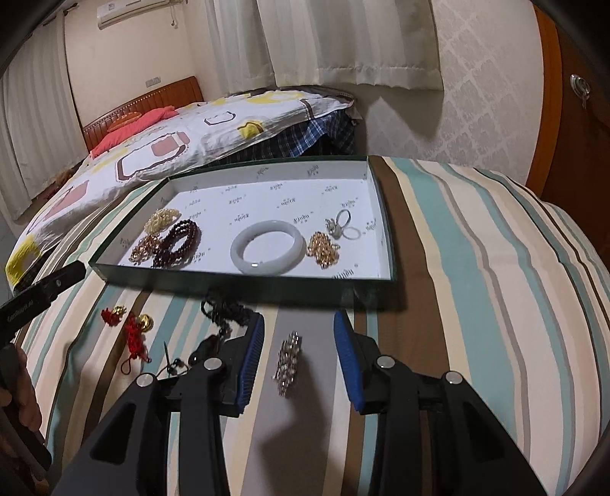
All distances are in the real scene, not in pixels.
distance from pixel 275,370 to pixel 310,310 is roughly 5.3 centimeters
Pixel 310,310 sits 17.4 centimeters from the camera.
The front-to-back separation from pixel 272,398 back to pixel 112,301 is 7.4 centimeters.
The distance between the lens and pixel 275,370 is 14.4 centimeters.
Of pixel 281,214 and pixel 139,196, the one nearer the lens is pixel 281,214.
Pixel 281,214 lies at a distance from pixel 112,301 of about 22.9 centimeters.
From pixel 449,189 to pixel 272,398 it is 32.3 centimeters.
